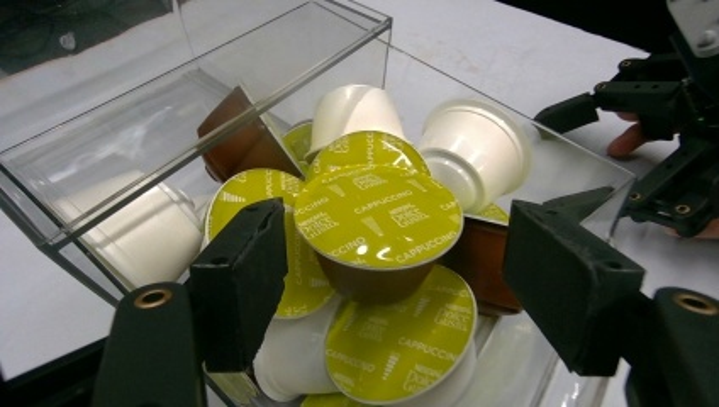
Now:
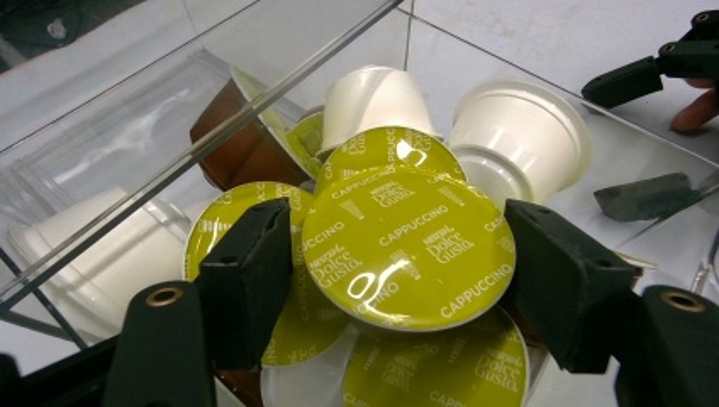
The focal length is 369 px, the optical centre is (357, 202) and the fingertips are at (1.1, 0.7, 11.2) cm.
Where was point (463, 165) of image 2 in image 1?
[429, 164]
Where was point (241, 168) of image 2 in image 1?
[241, 162]
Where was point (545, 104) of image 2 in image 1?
[496, 119]
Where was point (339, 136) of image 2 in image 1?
[326, 139]
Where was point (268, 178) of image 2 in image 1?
[269, 166]
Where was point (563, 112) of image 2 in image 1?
[510, 127]
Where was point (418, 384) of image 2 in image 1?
[389, 334]
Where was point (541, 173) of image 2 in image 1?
[492, 173]
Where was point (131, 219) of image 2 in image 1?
[147, 195]
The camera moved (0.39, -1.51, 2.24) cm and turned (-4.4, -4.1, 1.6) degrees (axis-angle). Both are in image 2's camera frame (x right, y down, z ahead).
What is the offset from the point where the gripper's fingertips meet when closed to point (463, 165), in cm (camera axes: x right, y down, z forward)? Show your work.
In image 1: (429, 164)
Lens distortion: small
Corrected for the turn = (429, 164) rotated by (4.4, 4.1, -1.6) degrees = (456, 132)
Parallax in y = 132 − 165 = -33 px
Pixels from centre = 132 − 202 = -70 px
Depth = (focal length × move down − pixels from centre × move ahead) / parallax = (369 × (-1.51) − (-70) × 2.24) / (-33) = (-557.19 − (-156.8)) / (-33) = -400.39 / (-33) = 12.1 cm
Right of the camera = (x − centre x) × depth / focal length = (463 − 357) × 12.1 / 369 = 3.5 cm
Down from the camera = (y − centre y) × depth / focal length = (165 − 202) × 12.1 / 369 = -1.2 cm
Offset = (right, down, depth) − fingertips = (3.5, -1.2, 12.1) − (1.1, 0.7, 11.2) = (2.4, -1.9, 0.9) cm
Between the fingers? maybe
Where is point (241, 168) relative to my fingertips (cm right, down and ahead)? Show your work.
In image 1: (241, 162)
Lens distortion: small
Corrected for the turn = (241, 162) rotated by (4.4, 4.1, -1.6) degrees = (267, 137)
Parallax in y = 137 − 168 = -31 px
Pixels from centre = 137 − 202 = -65 px
Depth = (focal length × move down − pixels from centre × move ahead) / parallax = (369 × (-1.51) − (-65) × 2.24) / (-31) = (-557.19 − (-145.6)) / (-31) = -411.59 / (-31) = 13.3 cm
Right of the camera = (x − centre x) × depth / focal length = (241 − 357) × 13.3 / 369 = -4.2 cm
Down from the camera = (y − centre y) × depth / focal length = (168 − 202) × 13.3 / 369 = -1.2 cm
Offset = (right, down, depth) − fingertips = (-4.2, -1.2, 13.3) − (1.1, 0.7, 11.2) = (-5.3, -1.9, 2.1) cm
Between the fingers? no
